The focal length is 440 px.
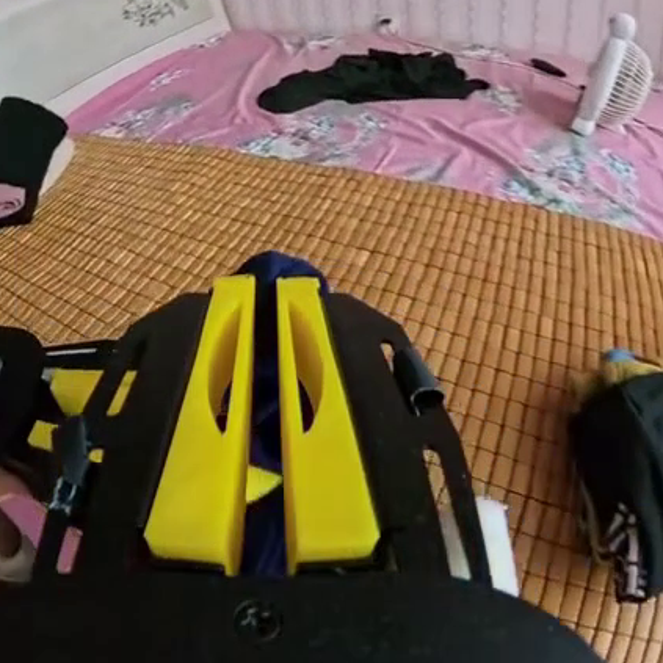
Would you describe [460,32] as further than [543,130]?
Yes

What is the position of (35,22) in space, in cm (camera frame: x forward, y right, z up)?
(107.4, -103.8, 109.5)

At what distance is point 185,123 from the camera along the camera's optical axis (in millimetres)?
1211

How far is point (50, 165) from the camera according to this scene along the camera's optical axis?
1032 millimetres

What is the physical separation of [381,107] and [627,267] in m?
0.799

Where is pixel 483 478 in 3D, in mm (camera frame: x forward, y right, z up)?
(526, 191, -184)

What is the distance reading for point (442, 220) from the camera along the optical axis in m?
0.840

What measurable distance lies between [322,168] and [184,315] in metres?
0.960

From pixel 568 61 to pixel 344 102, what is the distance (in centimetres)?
98.6

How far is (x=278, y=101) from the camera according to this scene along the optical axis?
1.196 meters

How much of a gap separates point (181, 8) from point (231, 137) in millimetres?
1117

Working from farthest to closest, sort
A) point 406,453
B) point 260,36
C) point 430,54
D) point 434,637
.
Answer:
point 260,36
point 430,54
point 406,453
point 434,637

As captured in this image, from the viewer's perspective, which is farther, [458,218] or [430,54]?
[430,54]

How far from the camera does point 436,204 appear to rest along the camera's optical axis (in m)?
0.873

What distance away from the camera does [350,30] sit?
170.7cm

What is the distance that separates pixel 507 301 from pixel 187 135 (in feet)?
3.234

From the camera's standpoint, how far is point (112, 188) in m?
0.999

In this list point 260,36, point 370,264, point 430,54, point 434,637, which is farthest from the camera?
point 260,36

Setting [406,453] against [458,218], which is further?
[458,218]

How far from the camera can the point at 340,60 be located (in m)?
1.333

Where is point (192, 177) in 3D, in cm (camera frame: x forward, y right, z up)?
(99.6, -34.0, 37.6)

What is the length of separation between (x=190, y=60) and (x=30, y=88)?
74.1 cm

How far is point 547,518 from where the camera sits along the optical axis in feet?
1.609
